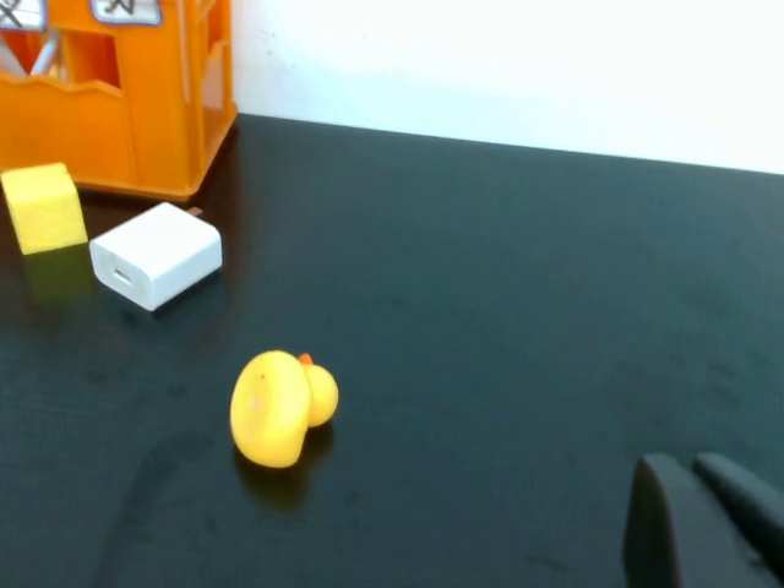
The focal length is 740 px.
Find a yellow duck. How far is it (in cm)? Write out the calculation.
Location: (283, 407)
Opposite edges: (241, 452), (311, 361)
Span in pixels = √((311 − 241)² + (452 − 361)²) = 115 px
Physical span ≈ 5.4 cm
Depth = focal length × physical span ÷ span in pixels = 740 × 5.4 ÷ 115 = 34.7 cm
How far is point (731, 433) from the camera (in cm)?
39.7
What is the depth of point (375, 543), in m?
0.325
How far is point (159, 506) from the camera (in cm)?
32.6
